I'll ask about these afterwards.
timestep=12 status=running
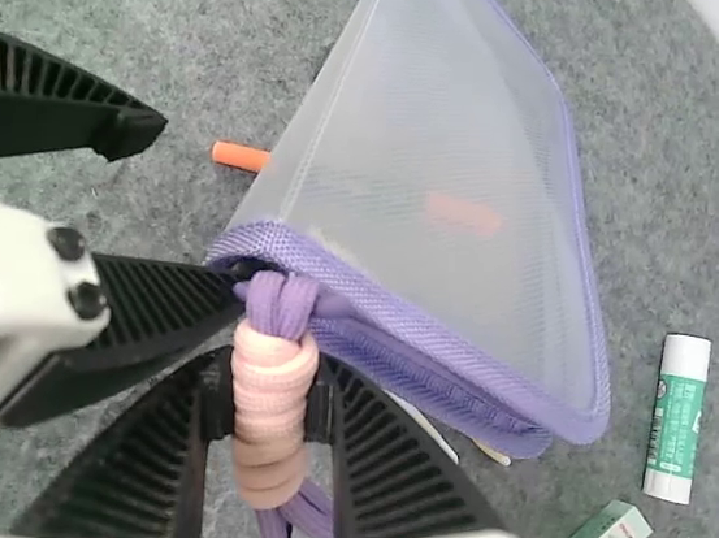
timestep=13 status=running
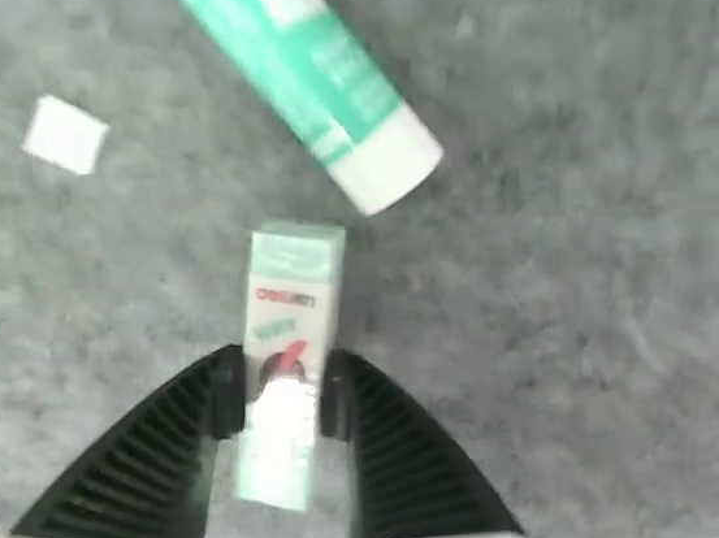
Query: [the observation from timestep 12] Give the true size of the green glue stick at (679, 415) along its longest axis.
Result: 3.2 inches, roughly.
